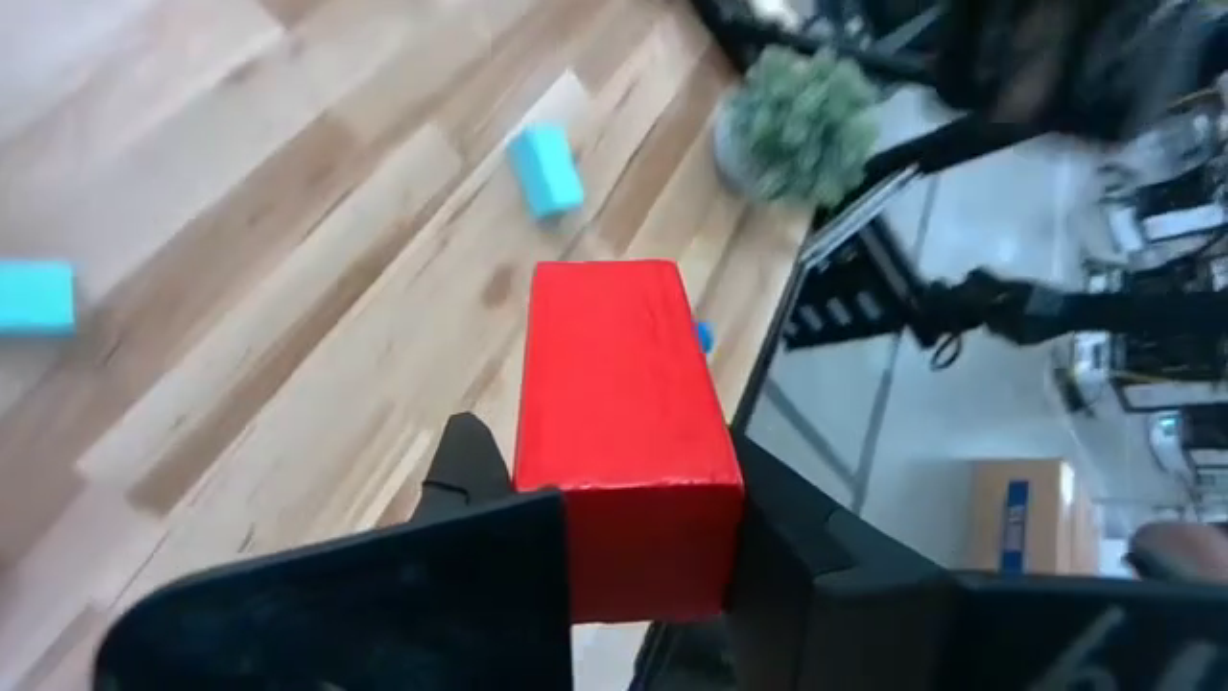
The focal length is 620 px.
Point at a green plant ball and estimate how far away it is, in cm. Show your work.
Location: (797, 119)
Opposite edges: (791, 202), (810, 57)
Apparent size = √((810 - 791)² + (202 - 57)²) = 146 px
Actual size ≈ 13.0 cm
Depth = focal length · actual size / apparent size = 620 · 13.0 / 146 = 55.2 cm
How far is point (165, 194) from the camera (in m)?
0.318
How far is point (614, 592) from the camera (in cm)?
8.6
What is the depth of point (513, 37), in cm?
48.3
